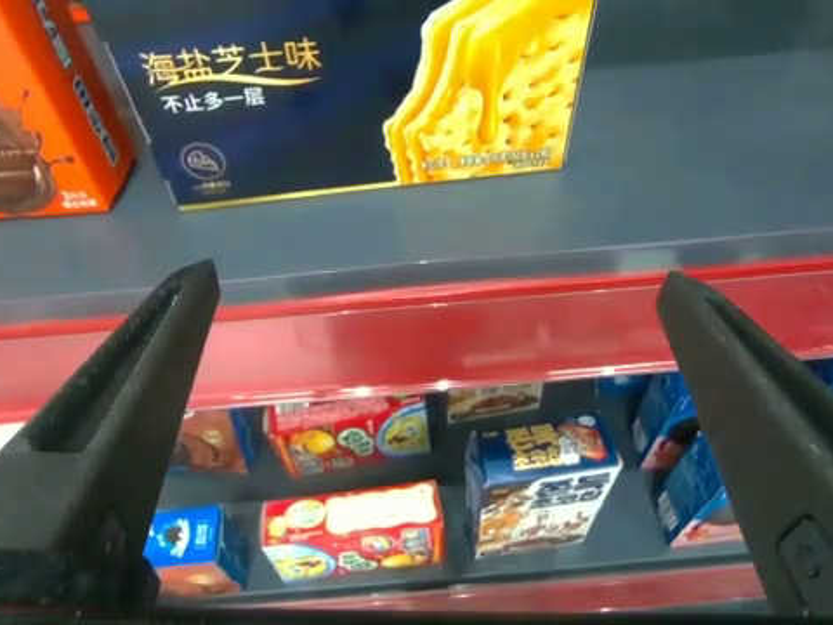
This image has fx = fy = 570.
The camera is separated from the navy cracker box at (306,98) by 19 centimeters.
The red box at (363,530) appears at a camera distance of 44 centimeters.
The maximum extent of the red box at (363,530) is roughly 14 centimeters.
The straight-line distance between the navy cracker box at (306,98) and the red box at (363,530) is 35 centimeters.
